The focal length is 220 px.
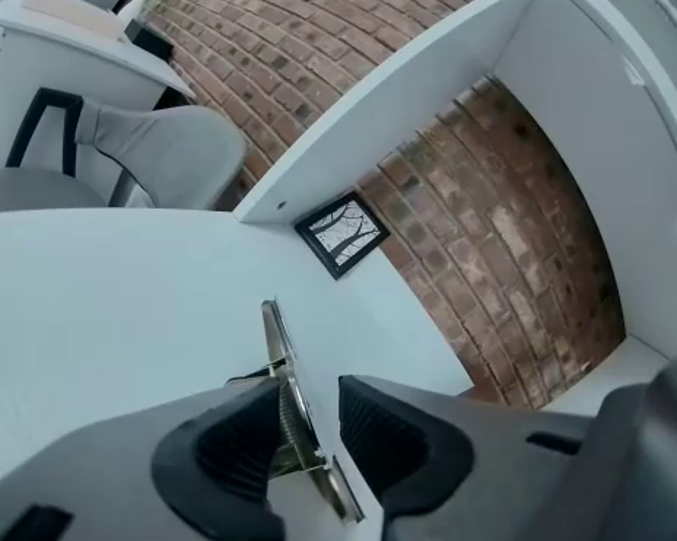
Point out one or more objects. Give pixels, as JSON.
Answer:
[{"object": "plate", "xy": [279, 355]}]

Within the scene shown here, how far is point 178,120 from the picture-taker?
0.385 meters

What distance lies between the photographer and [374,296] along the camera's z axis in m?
0.443

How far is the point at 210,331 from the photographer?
12.2 cm

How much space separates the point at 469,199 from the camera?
44.5 centimetres

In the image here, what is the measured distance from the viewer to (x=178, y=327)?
10.5 centimetres

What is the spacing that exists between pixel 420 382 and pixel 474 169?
18.06 inches

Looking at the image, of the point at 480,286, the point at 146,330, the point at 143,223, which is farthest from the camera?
the point at 480,286

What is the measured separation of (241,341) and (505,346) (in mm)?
613

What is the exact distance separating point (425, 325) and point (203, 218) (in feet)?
1.417

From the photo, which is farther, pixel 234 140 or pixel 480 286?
pixel 480 286

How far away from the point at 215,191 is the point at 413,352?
522 millimetres

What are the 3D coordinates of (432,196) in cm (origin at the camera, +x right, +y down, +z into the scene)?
(20.7, -16.1, 46.0)

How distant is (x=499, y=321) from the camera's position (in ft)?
1.564

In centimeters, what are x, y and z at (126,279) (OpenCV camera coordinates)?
(-11.8, 0.5, 9.0)

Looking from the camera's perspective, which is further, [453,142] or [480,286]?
[480,286]

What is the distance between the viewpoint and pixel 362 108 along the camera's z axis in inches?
7.55

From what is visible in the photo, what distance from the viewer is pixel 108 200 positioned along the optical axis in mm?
531
